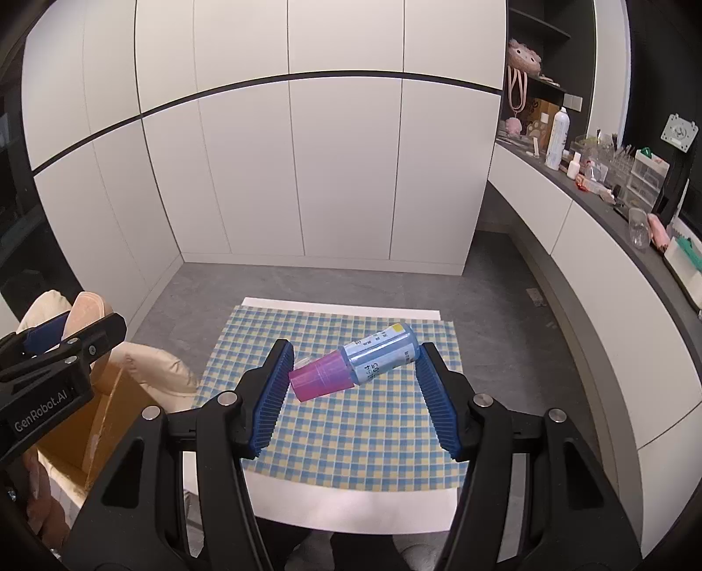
Camera distance of the cloth at pixel 351,431? approximately 46.5 centimetres
How far is pixel 305,502 from where the picture was taken? approximately 35.1 centimetres
Which sits further from the lens, the pink cap at pixel 324,375 or pixel 467,77? pixel 467,77
What's farther from the viewpoint: pixel 137,272 or pixel 349,84? pixel 137,272
How far is pixel 440,152 from where the picture was taken? approximately 106.0 centimetres
Compute the depth of pixel 272,150 in camera coordinates. approximately 111.1 centimetres
